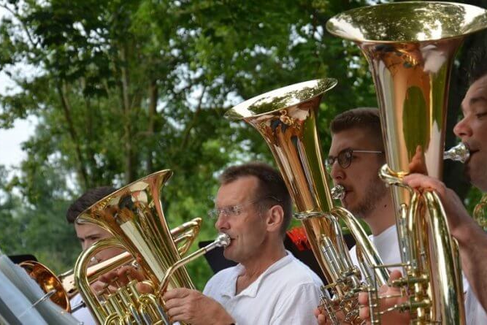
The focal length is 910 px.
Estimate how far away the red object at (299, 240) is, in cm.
476.2
